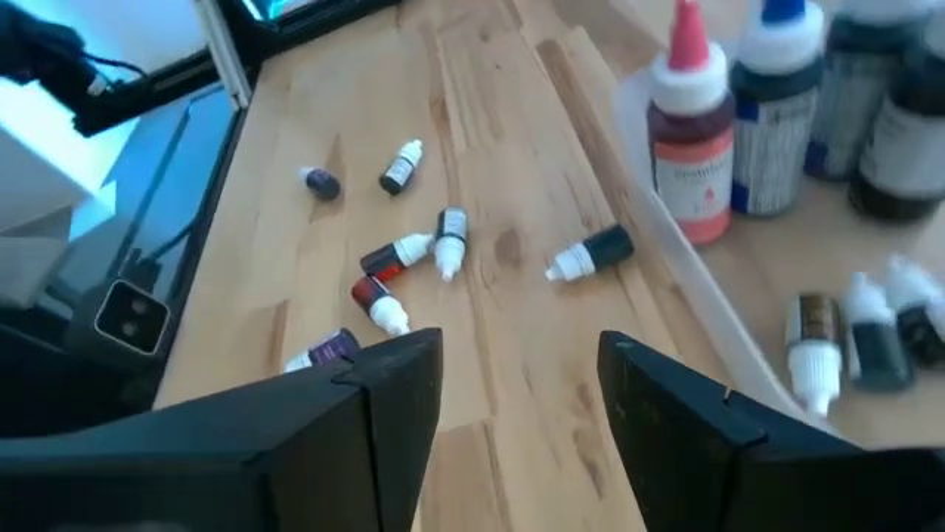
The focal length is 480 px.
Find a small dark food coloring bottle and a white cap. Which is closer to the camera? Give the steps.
Small dark food coloring bottle: at (606, 249), depth ~ 25.2 cm
White cap: at (913, 288), depth ~ 19.0 cm
Comparison: 19.0 < 25.2
Answer: white cap
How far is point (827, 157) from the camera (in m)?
0.234
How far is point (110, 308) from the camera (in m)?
0.304
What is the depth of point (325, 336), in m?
0.297
